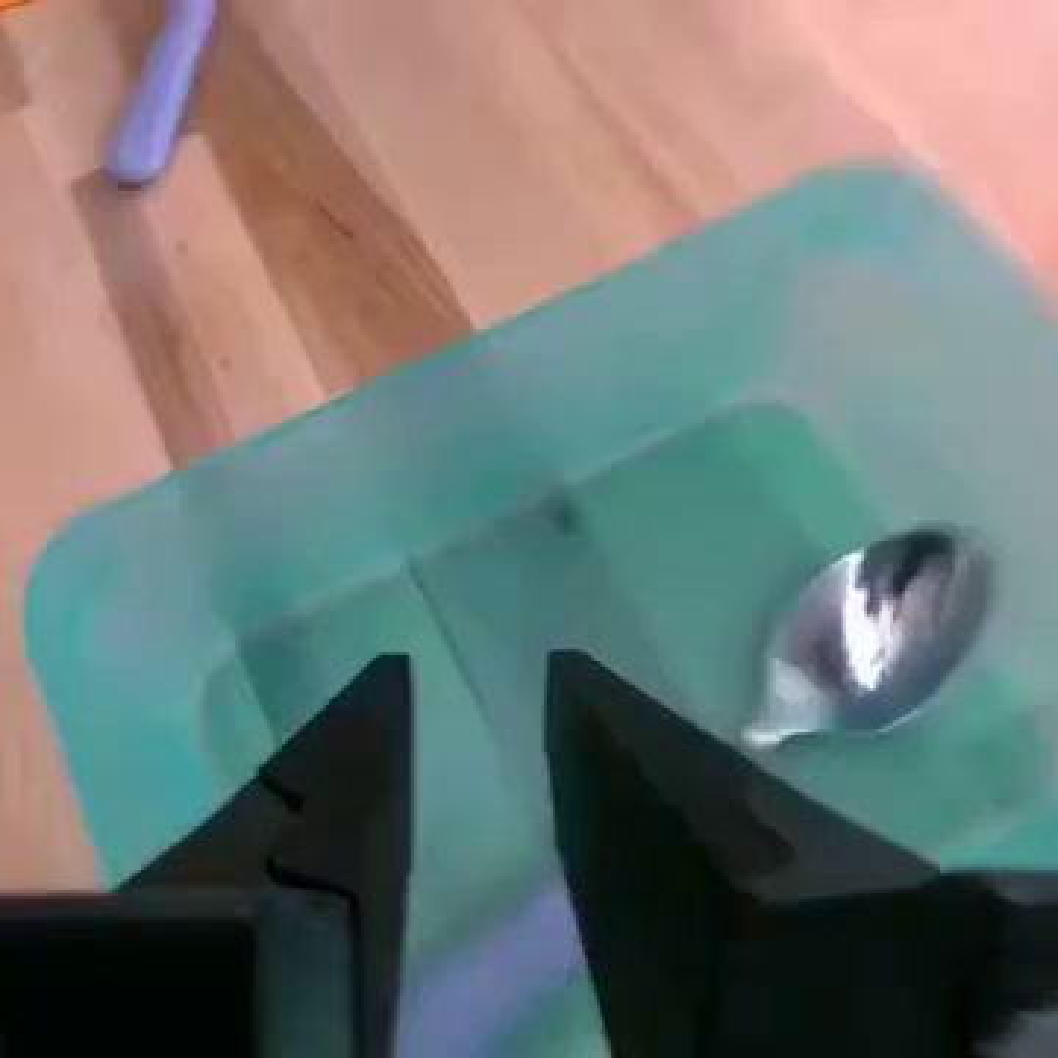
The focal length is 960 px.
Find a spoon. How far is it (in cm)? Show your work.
Location: (877, 633)
Opposite edges: (807, 733), (948, 527)
Size in the image = √((948 - 807)² + (733 - 527)²) = 250 px
True size ≈ 5.4 cm
Distance from the camera = focal length × true size / size in the image = 960 × 5.4 / 250 = 20.7 cm
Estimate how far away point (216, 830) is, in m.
0.06
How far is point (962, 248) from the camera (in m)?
0.26
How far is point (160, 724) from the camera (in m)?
0.22
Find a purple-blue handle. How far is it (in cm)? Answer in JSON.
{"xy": [157, 104], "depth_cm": 29.6}
